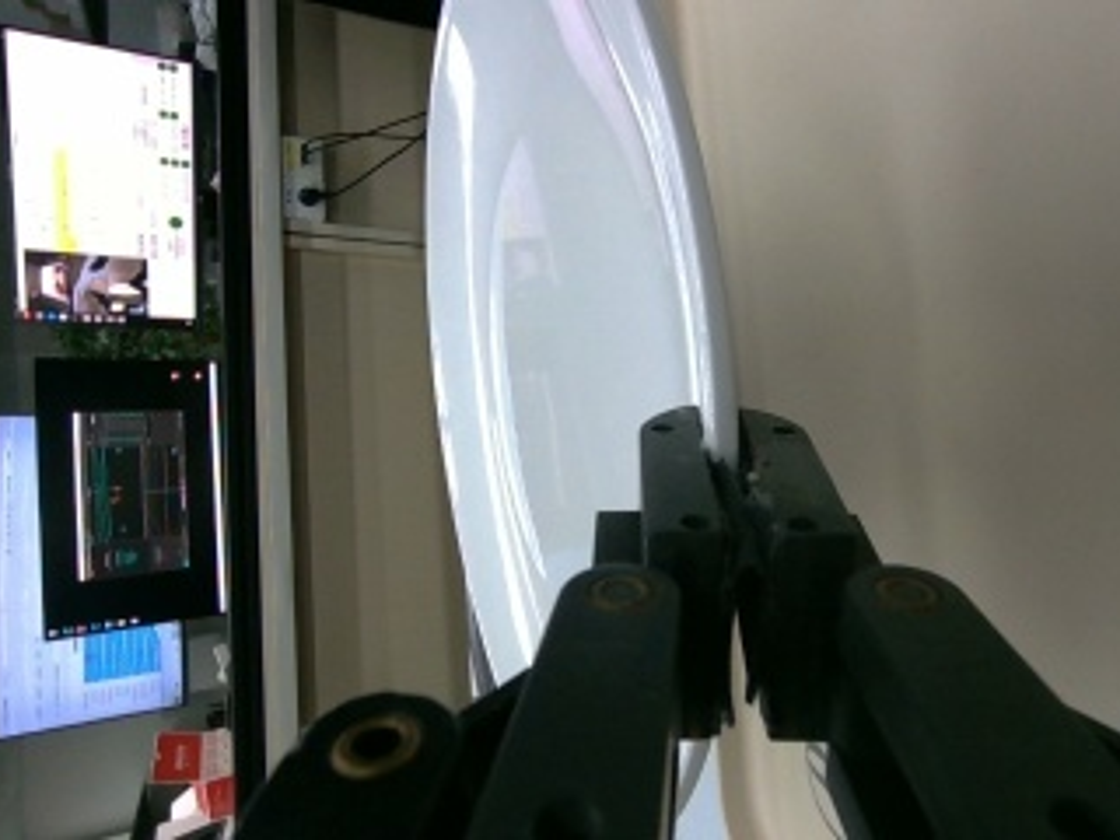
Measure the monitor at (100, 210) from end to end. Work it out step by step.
Physical size ≈ 58.6 cm
Edge pixels: (96, 47), (104, 324)
Apparent size = √((104 - 96)² + (324 - 47)²) = 277 px
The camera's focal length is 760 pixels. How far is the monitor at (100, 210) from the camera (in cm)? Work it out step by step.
Depth = focal length · physical size / apparent size = 760 · 58.6 / 277 = 160.8 cm
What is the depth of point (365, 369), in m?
1.570
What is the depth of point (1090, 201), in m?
0.172
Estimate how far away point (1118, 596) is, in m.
0.168
